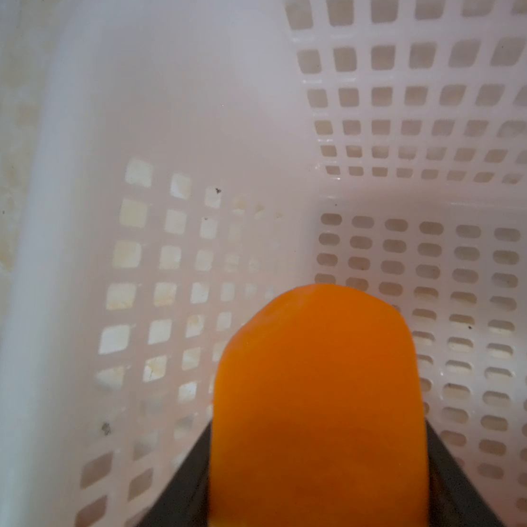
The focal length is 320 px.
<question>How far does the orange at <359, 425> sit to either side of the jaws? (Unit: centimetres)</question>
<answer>right: 1.0</answer>
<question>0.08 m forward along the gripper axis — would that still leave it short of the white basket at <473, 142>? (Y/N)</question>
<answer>N</answer>
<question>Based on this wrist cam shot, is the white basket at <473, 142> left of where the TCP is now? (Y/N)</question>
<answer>N</answer>
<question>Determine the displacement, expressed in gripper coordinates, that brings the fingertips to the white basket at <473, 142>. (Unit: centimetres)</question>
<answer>right: 5.8, up: 6.8, forward: 5.4</answer>
